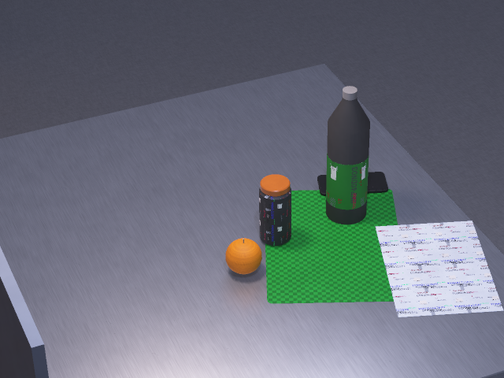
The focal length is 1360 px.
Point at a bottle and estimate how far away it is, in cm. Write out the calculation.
Position in the image: (347, 161)
Edges: (326, 154), (367, 155)
Span in the image = sqrt((367 - 326)**2 + (155 - 154)**2) = 41 px
Physical span ~ 8.5 cm
Depth = focal length * physical span / span in the image = 1360 * 8.5 / 41 = 282.0 cm
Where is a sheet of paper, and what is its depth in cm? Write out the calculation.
Position in the image: (437, 269)
Edges: (387, 271), (487, 265)
Span in the image = sqrt((487 - 387)**2 + (271 - 265)**2) = 100 px
Physical span ~ 20.9 cm
Depth = focal length * physical span / span in the image = 1360 * 20.9 / 100 = 284.2 cm
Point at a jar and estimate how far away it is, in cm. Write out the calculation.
Position in the image: (275, 209)
Edges: (275, 174), (275, 246)
Span in the image = 246 - 174 = 72 px
Physical span ~ 15.4 cm
Depth = focal length * physical span / span in the image = 1360 * 15.4 / 72 = 290.9 cm
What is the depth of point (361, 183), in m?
2.87
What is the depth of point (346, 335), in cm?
263.4
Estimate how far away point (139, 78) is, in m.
5.28
